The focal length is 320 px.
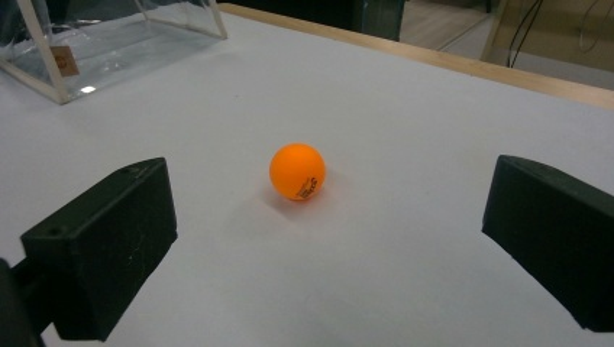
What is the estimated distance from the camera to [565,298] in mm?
69

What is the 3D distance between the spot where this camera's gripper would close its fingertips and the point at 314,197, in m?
0.123

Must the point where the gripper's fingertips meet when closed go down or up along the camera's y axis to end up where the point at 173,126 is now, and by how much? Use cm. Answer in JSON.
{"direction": "up", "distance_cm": 5.3}

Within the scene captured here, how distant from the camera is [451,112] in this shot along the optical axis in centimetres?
31.5

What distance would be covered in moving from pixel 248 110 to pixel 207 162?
3.39 inches

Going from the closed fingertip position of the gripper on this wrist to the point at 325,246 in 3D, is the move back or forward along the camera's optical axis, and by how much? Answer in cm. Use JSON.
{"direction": "forward", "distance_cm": 9.0}

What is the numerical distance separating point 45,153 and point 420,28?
8.321ft

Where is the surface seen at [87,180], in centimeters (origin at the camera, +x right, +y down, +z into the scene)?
(-17.9, 0.6, 25.5)

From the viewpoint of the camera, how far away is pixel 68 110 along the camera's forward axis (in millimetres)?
341

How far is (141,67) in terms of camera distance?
0.418 meters

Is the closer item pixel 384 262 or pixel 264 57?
pixel 384 262

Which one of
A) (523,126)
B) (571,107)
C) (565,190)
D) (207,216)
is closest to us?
(565,190)

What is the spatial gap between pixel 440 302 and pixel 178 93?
0.334m

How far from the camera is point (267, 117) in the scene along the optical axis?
1.044 ft

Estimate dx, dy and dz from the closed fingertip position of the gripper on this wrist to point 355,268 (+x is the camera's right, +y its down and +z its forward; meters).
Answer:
(0.021, 0.051, 0.078)

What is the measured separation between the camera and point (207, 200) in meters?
0.236

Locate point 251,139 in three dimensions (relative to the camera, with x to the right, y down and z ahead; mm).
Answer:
(-51, -31, 291)

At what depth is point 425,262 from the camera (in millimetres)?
191

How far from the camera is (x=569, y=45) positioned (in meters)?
1.122

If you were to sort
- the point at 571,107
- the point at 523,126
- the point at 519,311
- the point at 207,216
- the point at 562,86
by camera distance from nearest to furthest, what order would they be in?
the point at 519,311, the point at 207,216, the point at 523,126, the point at 571,107, the point at 562,86

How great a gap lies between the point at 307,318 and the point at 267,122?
197 mm

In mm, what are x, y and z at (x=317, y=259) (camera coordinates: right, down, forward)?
(7, 54, 195)

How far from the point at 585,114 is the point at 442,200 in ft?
0.664

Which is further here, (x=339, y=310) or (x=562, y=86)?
(x=562, y=86)

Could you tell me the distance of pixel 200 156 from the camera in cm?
27.4

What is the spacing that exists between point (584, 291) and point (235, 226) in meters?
0.186
